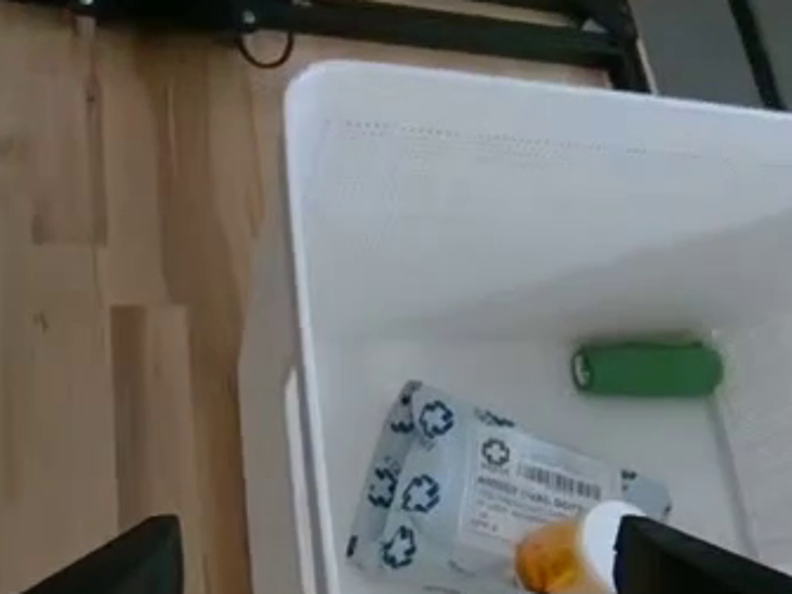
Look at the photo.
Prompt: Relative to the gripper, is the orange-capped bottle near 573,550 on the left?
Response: no

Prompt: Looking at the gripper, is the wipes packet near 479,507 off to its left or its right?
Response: right

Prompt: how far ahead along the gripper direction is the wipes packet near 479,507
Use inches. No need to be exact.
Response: 11 in

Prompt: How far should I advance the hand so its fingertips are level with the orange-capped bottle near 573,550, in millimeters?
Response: 220 mm

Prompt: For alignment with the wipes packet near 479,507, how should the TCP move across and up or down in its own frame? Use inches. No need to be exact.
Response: right: 3 in / down: 6 in

